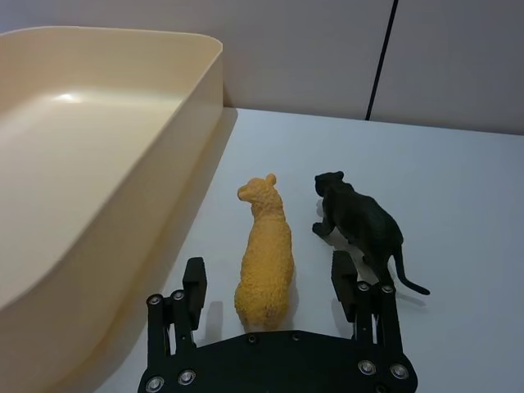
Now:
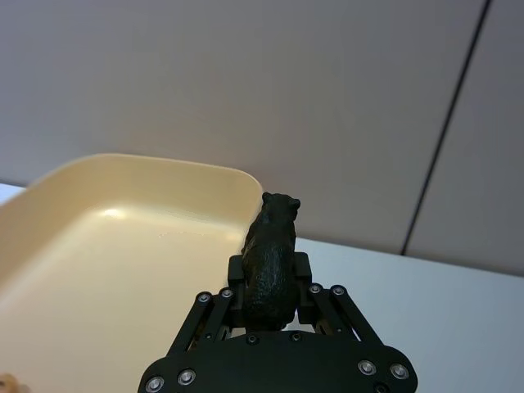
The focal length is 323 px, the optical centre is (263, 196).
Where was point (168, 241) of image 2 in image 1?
[128, 118]
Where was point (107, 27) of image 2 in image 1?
out of view
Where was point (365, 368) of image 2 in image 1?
on the gripper
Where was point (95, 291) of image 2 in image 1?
[53, 159]
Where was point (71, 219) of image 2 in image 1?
[19, 101]
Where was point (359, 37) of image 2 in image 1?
out of view
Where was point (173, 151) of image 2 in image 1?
[124, 19]
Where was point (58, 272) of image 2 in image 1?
[10, 145]
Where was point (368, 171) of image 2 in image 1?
[328, 25]
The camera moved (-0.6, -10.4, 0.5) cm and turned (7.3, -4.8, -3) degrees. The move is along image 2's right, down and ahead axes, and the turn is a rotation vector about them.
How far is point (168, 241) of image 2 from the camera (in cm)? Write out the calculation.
Match in image 1: (128, 118)
Lens distortion: small
With the camera's turn undone = (128, 118) rotated by (-7.3, 4.8, 3) degrees = (164, 156)
Disparity in y = 156 − 241 = -85 px
Pixels from centre = 156 − 196 = -40 px
Depth = (focal length × move down − pixels from centre × move ahead) / disparity = (323 × (-10.4) − (-40) × 0.5) / (-85) = (-3359.2 − (-20)) / (-85) = -3339.2 / (-85) = 39.3 cm
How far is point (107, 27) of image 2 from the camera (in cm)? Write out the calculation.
Match in image 1: out of view, so can't triangulate
Estimated depth ≈ 31.9 cm
